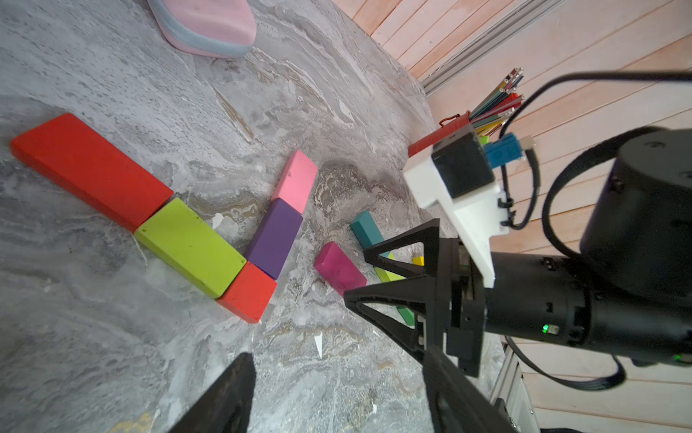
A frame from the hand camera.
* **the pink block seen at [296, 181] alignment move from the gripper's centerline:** Left: 1.6 inches and up: 0.6 inches
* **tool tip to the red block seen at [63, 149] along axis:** 2.5 inches
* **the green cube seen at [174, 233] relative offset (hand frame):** Left: 4.0 inches, up: 0.6 inches and forward: 2.6 inches
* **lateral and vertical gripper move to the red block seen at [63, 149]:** Left: 5.6 inches and up: 2.5 inches
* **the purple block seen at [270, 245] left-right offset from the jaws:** Left: 2.1 inches
